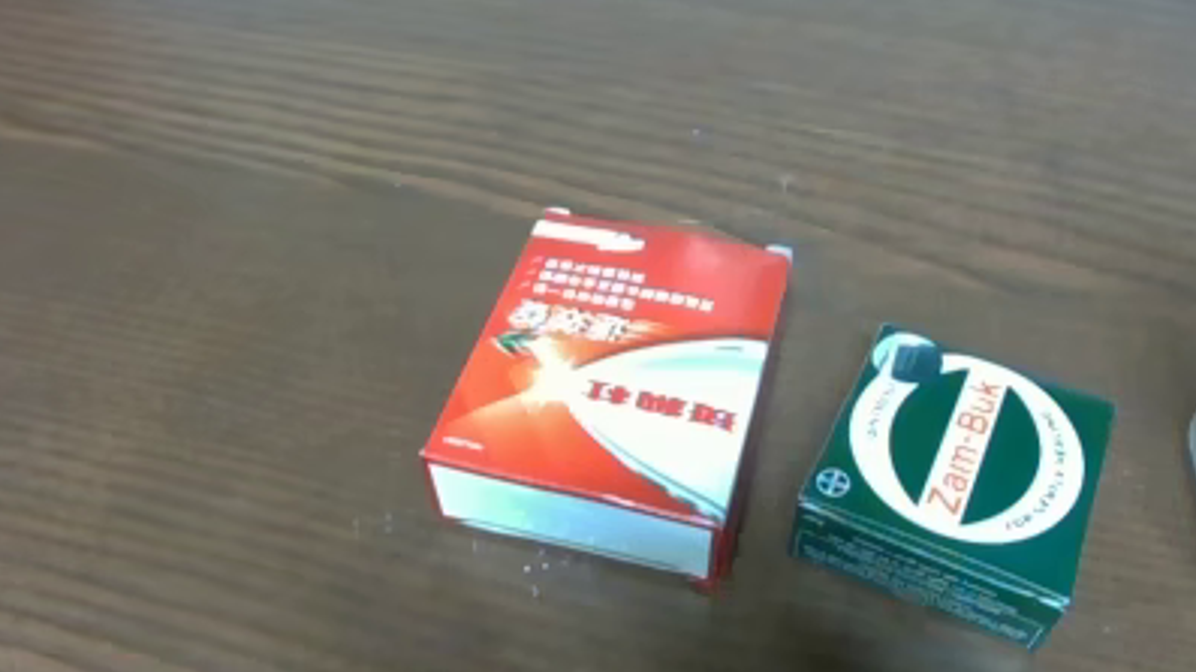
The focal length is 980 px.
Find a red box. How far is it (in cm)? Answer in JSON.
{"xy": [591, 429], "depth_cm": 22.6}
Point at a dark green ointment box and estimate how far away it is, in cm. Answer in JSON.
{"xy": [953, 474], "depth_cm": 22.7}
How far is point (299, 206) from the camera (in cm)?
31.2
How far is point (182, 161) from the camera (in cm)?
32.2
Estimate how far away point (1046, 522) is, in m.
0.219
